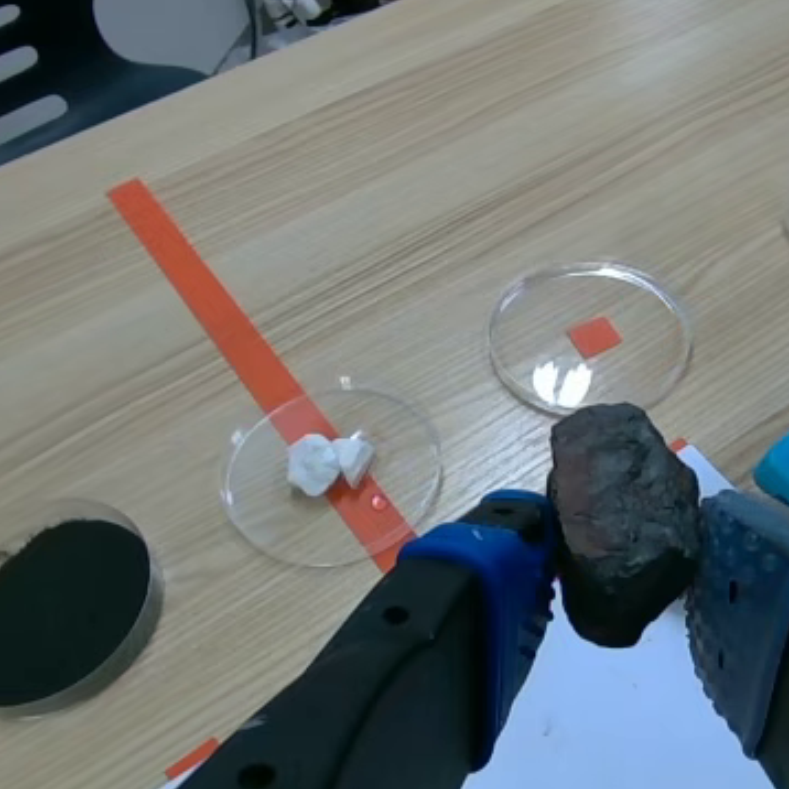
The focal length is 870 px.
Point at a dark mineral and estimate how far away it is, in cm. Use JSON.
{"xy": [622, 494], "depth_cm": 13.1}
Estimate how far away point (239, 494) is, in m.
0.345
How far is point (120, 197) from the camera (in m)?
0.447
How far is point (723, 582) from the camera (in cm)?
13.1
